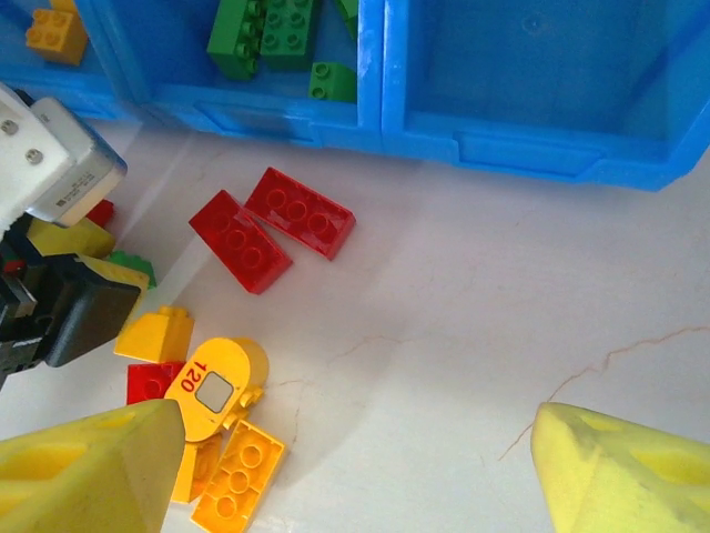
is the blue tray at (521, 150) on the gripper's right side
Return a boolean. True
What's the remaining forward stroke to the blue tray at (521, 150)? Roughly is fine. 16 centimeters.
